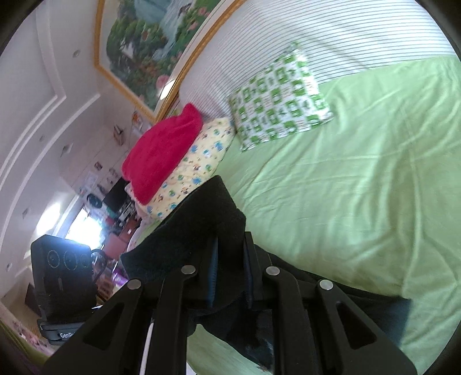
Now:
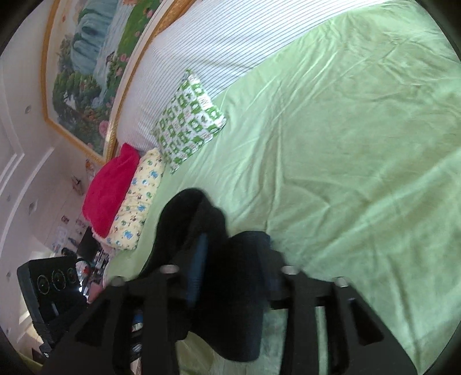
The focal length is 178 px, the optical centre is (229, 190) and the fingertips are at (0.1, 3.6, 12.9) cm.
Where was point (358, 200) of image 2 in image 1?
out of view
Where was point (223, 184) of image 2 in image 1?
[337, 201]
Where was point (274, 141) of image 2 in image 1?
[407, 175]
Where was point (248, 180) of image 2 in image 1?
[374, 211]
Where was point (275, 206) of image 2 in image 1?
[413, 264]
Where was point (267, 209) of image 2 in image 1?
[402, 262]
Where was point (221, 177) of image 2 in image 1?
[332, 189]
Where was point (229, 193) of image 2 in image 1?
[347, 217]
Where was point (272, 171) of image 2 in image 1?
[410, 216]
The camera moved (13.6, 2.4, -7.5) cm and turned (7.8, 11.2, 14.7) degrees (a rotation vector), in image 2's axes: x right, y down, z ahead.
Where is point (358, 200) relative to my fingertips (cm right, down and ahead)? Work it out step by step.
Match in image 1: out of view, so can't triangulate
Depth by eye ≈ 11.2 cm
Right of the camera ≈ 10.1 cm
Down from the camera ≈ 0.8 cm
From the fingertips = (right, down, depth) - fingertips = (10.1, 0.8, 11.2) - (0.1, 3.6, 12.9) = (10.0, -2.8, -1.7) cm
Would the fingertips close on that exact spot? no
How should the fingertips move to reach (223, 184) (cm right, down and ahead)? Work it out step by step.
Match in image 1: (337, 201)
Lens distortion: too large to triangulate
Depth by eye ≈ 34.8 cm
Right of the camera ≈ -1.2 cm
Down from the camera ≈ -1.0 cm
From the fingertips = (right, down, depth) - fingertips = (-1.2, -1.0, 34.8) - (0.1, 3.6, 12.9) = (-1.3, -4.6, 21.9) cm
Would the fingertips close on that exact spot? no
